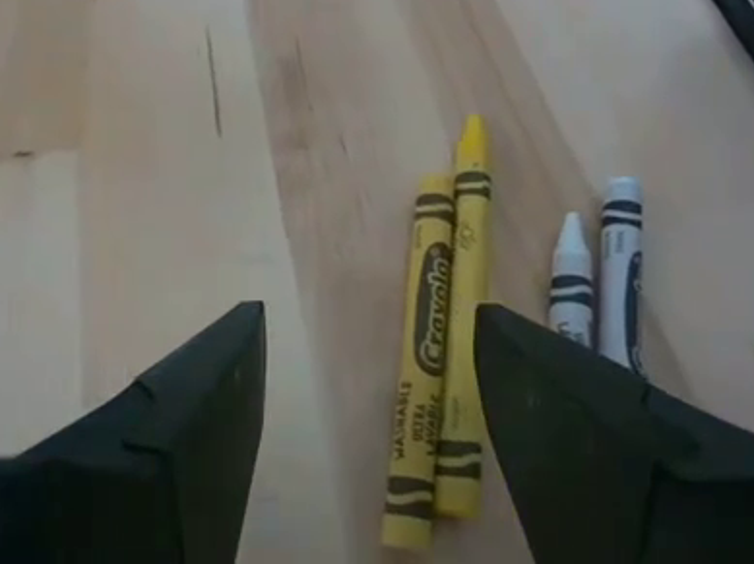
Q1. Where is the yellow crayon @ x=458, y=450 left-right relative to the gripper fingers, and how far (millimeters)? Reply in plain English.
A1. Should be 16 millimeters to the right.

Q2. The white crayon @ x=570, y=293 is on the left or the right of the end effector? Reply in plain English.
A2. Confirmed: right.

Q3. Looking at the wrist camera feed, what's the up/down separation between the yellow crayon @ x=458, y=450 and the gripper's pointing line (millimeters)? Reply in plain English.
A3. Should be 24 millimeters down.

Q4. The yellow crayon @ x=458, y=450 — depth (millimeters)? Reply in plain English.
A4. Estimated at 116 millimeters.

